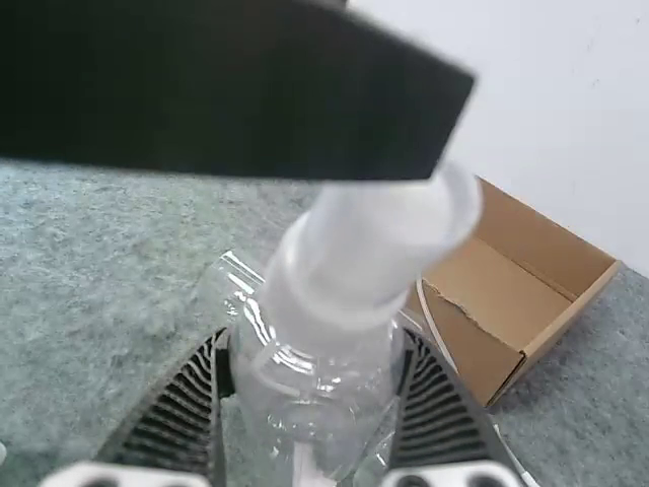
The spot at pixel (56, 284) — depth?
I'd estimate 26.8cm.

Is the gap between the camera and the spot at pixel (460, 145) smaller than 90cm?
yes

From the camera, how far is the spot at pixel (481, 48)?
It's 45.9cm away.

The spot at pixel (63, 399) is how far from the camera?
I'd estimate 21.7cm.

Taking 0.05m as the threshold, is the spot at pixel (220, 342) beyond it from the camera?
yes

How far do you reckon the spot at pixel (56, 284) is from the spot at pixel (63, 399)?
It comes to 7.9cm.

